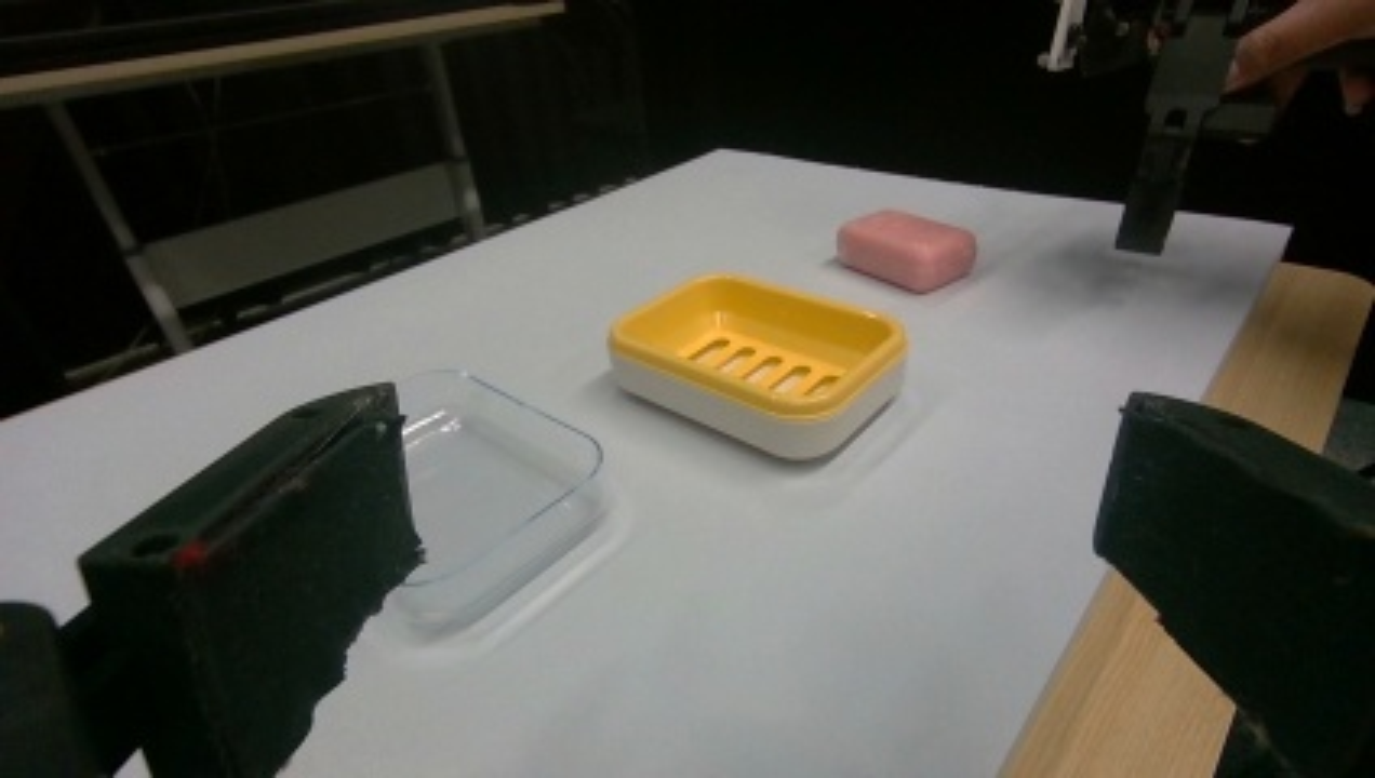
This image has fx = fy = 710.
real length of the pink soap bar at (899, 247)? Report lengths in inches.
3 in
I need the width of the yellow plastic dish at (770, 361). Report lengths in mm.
138 mm
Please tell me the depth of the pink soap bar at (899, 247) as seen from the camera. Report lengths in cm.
44 cm
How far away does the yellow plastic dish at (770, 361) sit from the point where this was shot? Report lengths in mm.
364 mm
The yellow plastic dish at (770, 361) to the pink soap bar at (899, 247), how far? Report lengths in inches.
5 in
